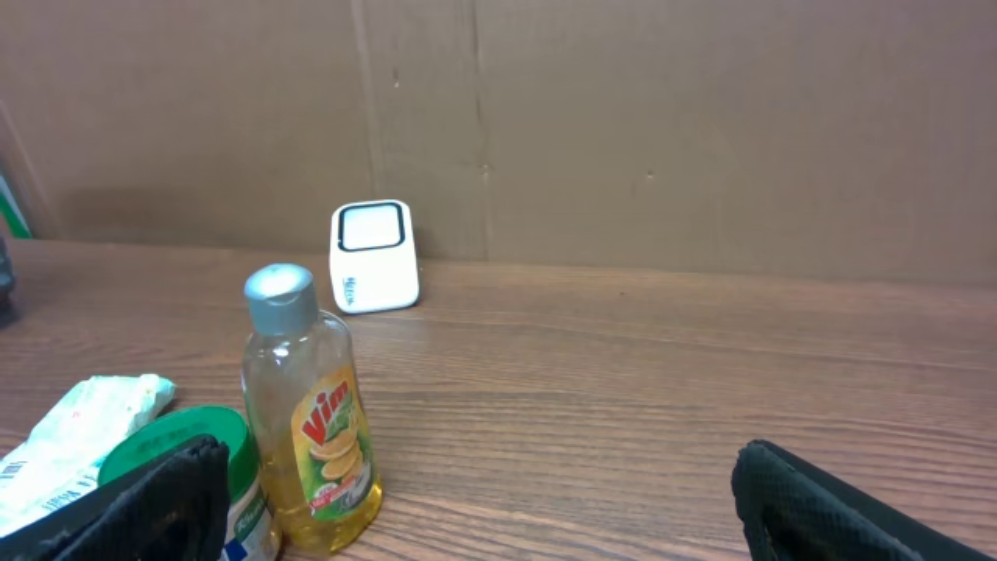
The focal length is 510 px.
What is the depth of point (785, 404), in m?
0.382
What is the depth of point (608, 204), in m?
0.586
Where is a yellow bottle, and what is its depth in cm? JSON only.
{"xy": [306, 415], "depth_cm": 24.8}
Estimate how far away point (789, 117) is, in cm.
50.1
